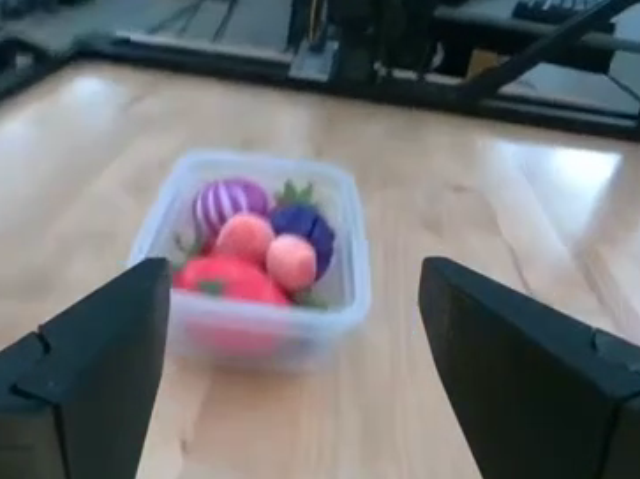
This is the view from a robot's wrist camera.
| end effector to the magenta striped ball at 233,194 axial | 9.6 inches |
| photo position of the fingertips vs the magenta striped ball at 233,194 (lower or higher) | lower |
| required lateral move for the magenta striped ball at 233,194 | left |
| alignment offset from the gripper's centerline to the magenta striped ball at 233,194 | left by 0.8 inches and down by 2.9 inches |
